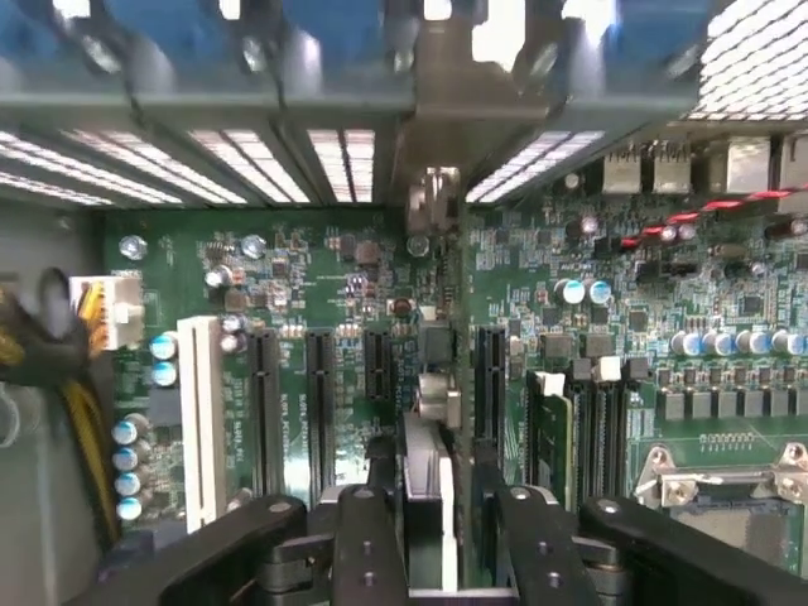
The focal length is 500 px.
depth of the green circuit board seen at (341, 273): 18 centimetres.
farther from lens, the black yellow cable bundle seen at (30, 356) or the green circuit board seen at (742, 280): The green circuit board.
